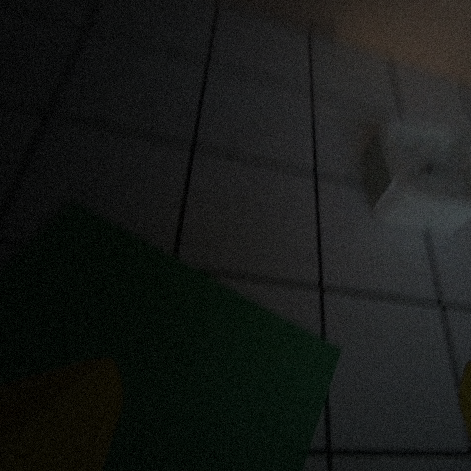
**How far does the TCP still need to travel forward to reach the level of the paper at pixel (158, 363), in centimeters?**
9 cm

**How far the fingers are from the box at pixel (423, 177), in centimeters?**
26 cm

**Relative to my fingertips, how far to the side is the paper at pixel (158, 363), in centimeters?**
7 cm left

